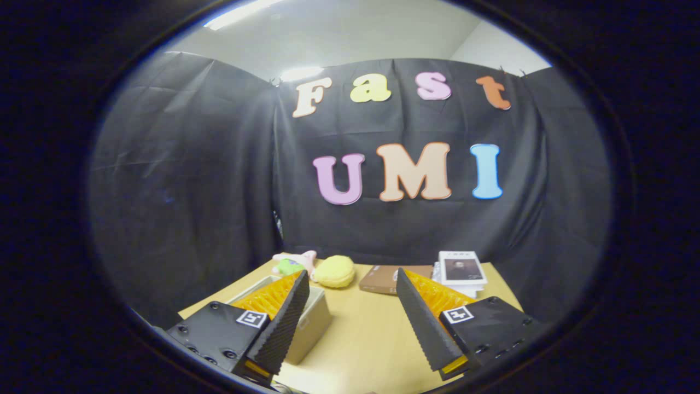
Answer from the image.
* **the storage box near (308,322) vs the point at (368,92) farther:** point at (368,92)
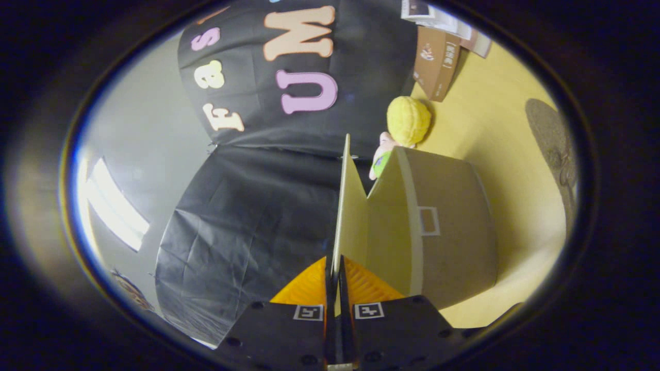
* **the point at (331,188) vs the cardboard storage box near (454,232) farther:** point at (331,188)
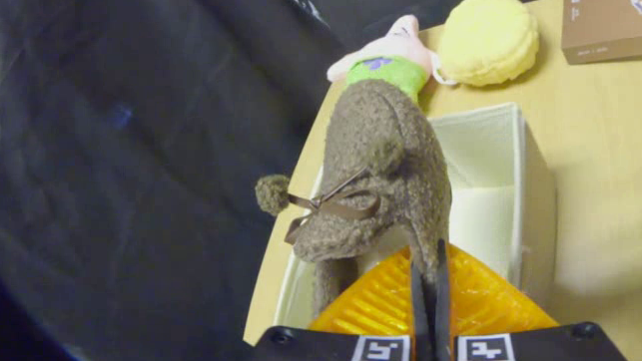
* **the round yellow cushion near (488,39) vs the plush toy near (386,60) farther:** plush toy
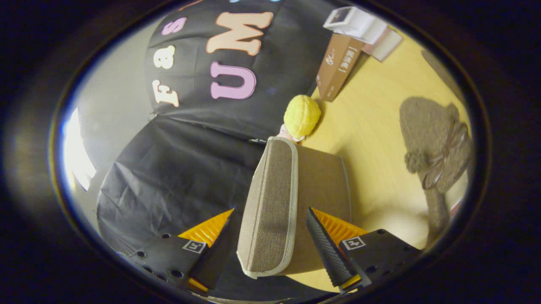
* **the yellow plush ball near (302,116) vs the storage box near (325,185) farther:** yellow plush ball
